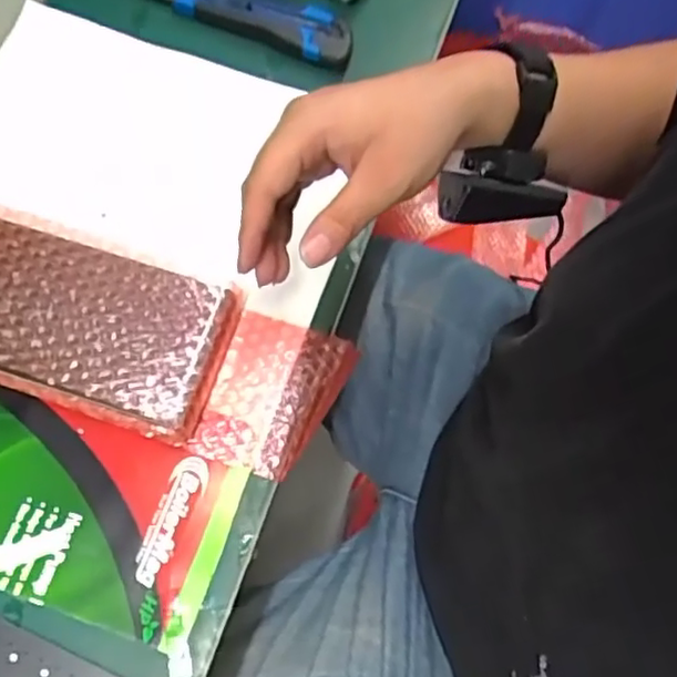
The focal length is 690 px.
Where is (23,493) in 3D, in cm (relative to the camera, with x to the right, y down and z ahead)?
(-18.4, 9.1, 39.5)

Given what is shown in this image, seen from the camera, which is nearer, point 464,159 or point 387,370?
point 464,159

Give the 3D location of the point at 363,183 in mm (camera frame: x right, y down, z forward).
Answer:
(12, -77, 349)

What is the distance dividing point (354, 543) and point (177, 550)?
0.23 m

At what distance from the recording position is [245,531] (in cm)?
40.5

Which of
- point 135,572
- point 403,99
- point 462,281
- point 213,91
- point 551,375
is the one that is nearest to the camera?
point 551,375

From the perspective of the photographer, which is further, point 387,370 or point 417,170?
point 387,370

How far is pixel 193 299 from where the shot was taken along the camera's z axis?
424mm

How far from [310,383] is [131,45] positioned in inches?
11.99

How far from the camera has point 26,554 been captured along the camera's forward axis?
0.38m

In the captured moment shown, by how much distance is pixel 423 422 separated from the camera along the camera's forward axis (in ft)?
1.90

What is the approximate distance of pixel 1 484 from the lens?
39.7 cm

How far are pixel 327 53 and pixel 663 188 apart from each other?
1.043 ft

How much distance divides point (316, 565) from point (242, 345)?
0.26 meters

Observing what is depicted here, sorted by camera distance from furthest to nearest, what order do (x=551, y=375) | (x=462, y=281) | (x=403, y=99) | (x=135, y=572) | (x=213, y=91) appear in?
(x=462, y=281)
(x=213, y=91)
(x=135, y=572)
(x=403, y=99)
(x=551, y=375)

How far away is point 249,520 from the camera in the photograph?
40.7 cm

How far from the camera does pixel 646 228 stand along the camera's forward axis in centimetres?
28.3

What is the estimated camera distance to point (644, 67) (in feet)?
1.36

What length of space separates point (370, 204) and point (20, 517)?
26.6 centimetres

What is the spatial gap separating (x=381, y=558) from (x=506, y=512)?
0.782ft

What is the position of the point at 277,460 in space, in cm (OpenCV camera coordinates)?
(-3.7, 7.4, 41.7)

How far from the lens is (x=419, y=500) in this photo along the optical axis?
0.54 meters

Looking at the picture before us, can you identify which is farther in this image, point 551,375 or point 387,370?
point 387,370
